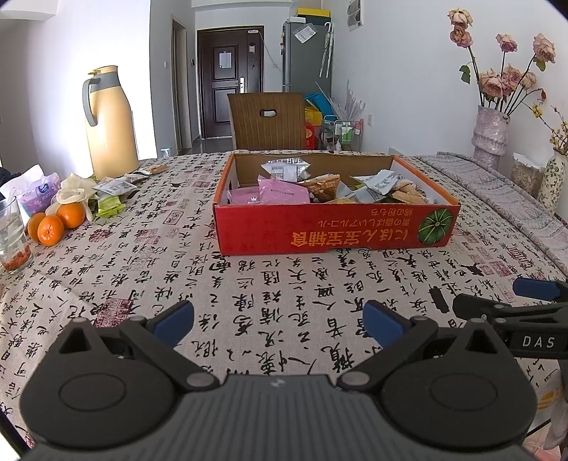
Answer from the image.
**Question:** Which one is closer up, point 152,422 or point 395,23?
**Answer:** point 152,422

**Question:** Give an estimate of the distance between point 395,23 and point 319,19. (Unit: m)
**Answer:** 1.703

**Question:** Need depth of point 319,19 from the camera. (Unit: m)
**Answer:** 2.335

